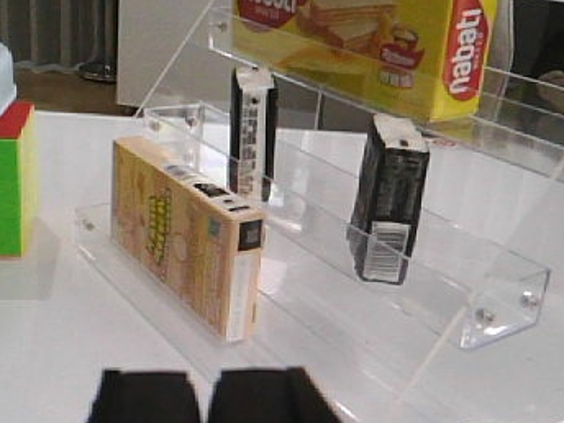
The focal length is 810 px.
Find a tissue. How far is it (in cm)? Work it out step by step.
Pixel: (389, 197)
Edge pixels: (372, 281), (404, 120)
Size in pixels = √((404 - 372)² + (281 - 120)²) = 164 px
Actual size ≈ 8.3 cm
Distance = focal length × actual size / size in pixels = 810 × 8.3 / 164 = 41.0 cm
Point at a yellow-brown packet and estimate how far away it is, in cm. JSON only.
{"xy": [187, 231], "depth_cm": 49.8}
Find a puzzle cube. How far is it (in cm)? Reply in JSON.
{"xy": [0, 184], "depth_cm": 55.6}
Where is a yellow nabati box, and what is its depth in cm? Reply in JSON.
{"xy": [369, 4], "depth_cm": 45.9}
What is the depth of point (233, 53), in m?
0.580
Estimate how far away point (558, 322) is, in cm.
54.4
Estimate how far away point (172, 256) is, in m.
0.520
